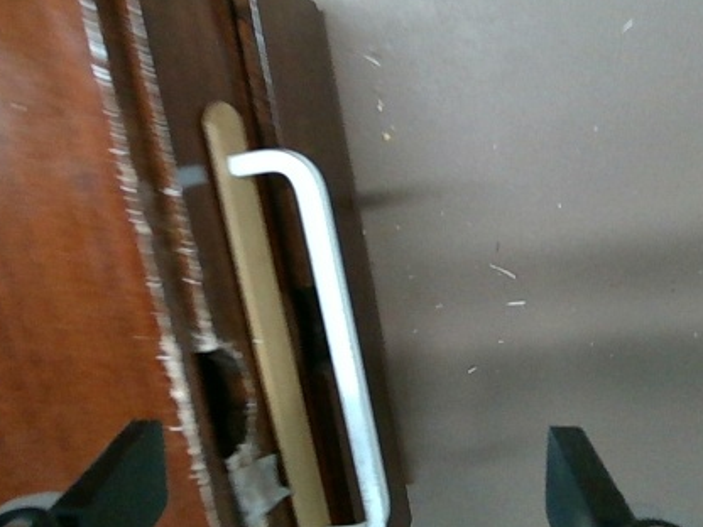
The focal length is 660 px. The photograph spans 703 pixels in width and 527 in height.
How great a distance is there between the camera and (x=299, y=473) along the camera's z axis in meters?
0.260

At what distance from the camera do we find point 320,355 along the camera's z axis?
282 millimetres

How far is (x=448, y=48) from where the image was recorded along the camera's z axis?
0.365 meters

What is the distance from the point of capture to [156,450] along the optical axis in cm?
15.4

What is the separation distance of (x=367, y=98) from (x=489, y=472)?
245 mm

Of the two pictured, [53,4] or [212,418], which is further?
[212,418]

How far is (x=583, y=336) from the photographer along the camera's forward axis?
15.20 inches

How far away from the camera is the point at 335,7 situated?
37.4 cm

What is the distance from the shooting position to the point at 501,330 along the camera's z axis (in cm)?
39.6

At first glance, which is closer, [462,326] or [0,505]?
[0,505]

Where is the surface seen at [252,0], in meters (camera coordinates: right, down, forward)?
(-0.043, -0.113, 0.277)

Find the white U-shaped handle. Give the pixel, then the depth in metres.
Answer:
(348, 360), 0.249 metres

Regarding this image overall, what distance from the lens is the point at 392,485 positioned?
38.6 centimetres

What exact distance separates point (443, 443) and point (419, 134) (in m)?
0.195

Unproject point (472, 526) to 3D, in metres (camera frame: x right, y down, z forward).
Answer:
(0.078, 0.170, 0.431)

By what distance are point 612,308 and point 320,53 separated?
0.729 ft

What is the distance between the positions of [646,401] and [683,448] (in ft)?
0.118

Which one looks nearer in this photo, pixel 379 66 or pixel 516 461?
pixel 379 66
